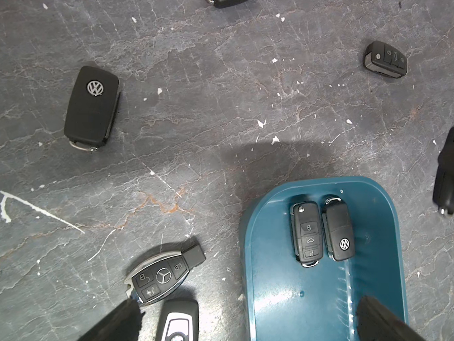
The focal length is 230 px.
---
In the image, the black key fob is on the left.
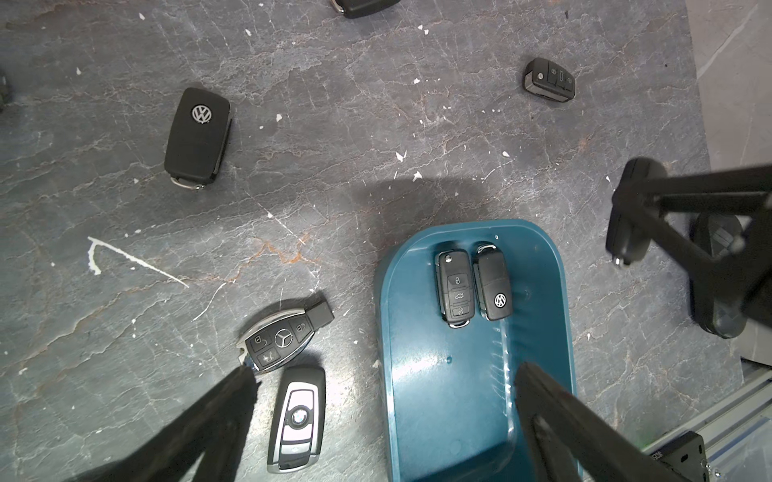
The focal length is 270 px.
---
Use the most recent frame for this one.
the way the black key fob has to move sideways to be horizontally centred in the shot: right.
